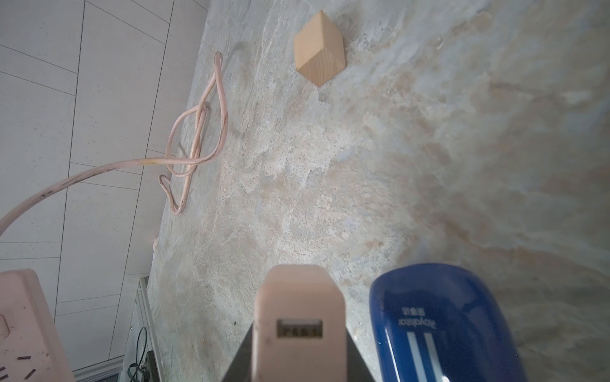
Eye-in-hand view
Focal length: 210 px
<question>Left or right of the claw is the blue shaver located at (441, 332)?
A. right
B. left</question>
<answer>A</answer>
